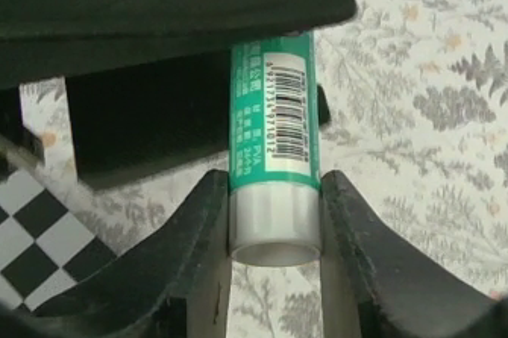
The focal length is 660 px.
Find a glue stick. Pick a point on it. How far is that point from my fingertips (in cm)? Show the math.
Where the fingertips would meet: pixel (275, 185), depth ≈ 14.9 cm
Glue stick: pixel (275, 187), depth ≈ 13.0 cm
Forward = object depth − fingertip depth = 13.0 − 14.9 = -1.9 cm
Right of the fingertips ≈ 0.0 cm
Down from the fingertips ≈ -0.2 cm
Straight-line distance = √(forward² + right² + down²) = √((-1.9)² + 0.0² + (-0.2)²) = 1.9 cm
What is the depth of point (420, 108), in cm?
61.9
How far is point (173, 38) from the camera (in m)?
0.120
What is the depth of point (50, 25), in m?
0.111
